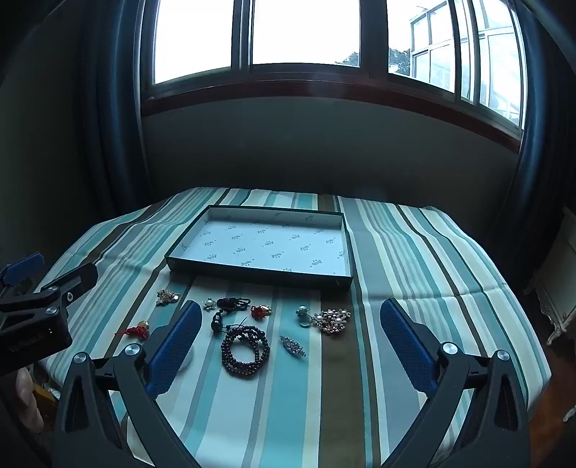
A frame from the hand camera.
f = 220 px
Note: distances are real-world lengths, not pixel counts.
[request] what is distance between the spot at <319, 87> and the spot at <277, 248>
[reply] As the crow flies, the spot at <319, 87> to the spot at <277, 248> is 66.9 cm.
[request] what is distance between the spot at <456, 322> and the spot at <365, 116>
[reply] As the crow flies, the spot at <456, 322> to the spot at <365, 116> is 77.8 cm.
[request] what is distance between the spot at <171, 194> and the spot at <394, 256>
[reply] As the crow flies, the spot at <171, 194> to the spot at <394, 256> is 106.6 cm.
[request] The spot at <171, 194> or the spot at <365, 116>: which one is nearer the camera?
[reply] Between the spot at <171, 194> and the spot at <365, 116>, the one closer to the camera is the spot at <365, 116>.
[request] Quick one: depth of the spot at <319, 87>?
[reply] The estimated depth of the spot at <319, 87> from the camera is 69.3 cm.
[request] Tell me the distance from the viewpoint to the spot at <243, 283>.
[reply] The camera is separated from the spot at <243, 283> by 36.0 cm.
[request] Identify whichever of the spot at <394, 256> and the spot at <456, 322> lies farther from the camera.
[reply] For the spot at <394, 256> versus the spot at <456, 322>, the deeper object is the spot at <394, 256>.
